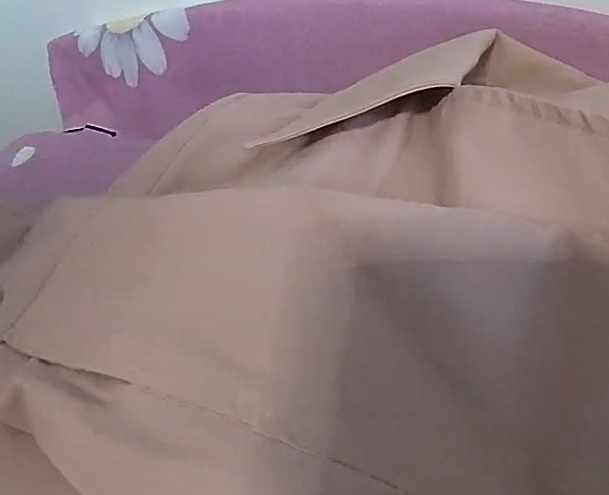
The z-distance from the camera to the spot at 545,279 is 0.12 metres.
In terms of distance to the camera, between the spot at 145,9 and the spot at 556,425 the larger belongs to the spot at 145,9.
The spot at 368,325 has a depth from the camera of 0.13 metres.
The camera depth at the spot at 390,341 is 0.13 metres.
